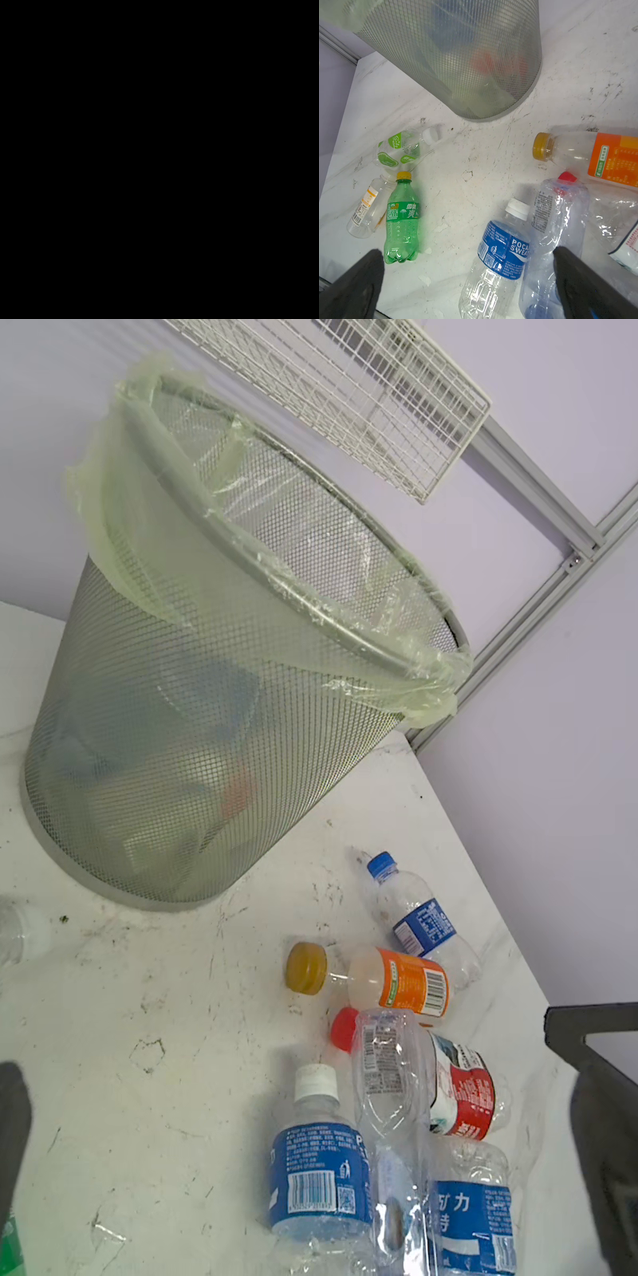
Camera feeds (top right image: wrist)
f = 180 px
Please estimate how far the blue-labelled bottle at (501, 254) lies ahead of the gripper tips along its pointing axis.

about 8.7 cm

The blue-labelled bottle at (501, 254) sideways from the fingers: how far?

right: 4.6 cm

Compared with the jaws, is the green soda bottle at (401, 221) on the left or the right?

left

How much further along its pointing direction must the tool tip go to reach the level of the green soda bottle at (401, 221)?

about 18.3 cm

